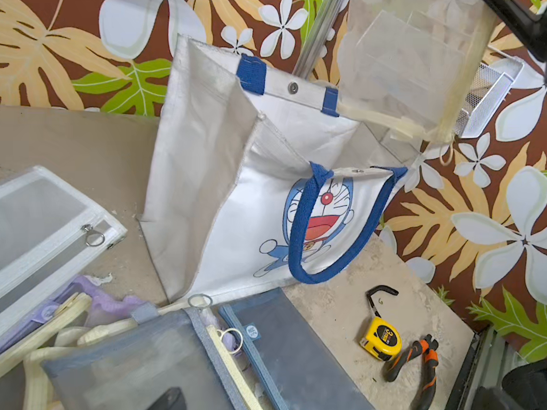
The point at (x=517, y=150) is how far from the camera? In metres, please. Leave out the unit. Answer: 0.552
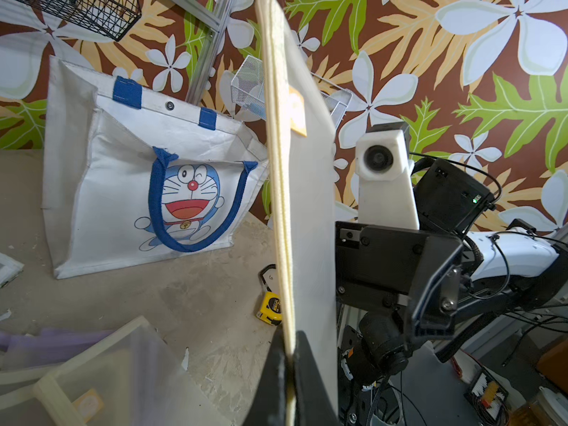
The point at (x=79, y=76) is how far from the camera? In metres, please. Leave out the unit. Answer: 0.298
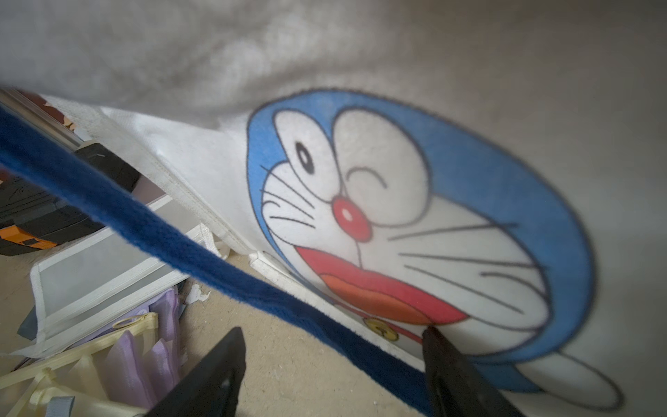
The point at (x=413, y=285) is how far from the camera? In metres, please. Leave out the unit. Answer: 0.082
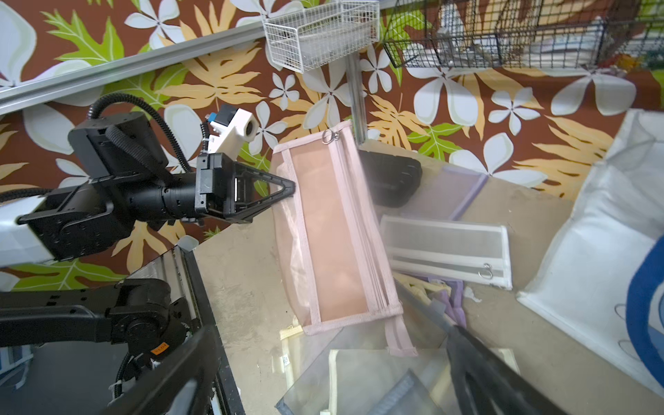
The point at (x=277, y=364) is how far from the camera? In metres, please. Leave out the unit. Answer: 0.381
